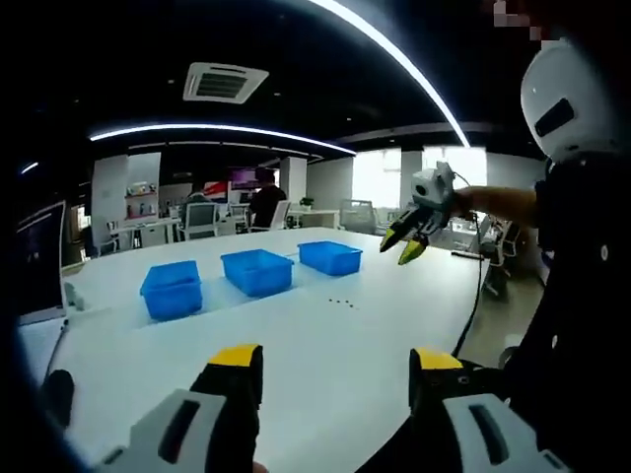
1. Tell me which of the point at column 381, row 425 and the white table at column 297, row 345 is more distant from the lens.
white table at column 297, row 345
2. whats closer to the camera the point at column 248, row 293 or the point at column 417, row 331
point at column 417, row 331
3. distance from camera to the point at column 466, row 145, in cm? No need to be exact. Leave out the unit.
291
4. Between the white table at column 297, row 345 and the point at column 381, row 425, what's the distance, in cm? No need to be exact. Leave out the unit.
15
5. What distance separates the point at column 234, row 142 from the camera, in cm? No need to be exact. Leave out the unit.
368
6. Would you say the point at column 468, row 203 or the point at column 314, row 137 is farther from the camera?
point at column 314, row 137
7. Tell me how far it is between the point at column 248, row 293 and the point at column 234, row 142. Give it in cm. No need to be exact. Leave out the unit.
450
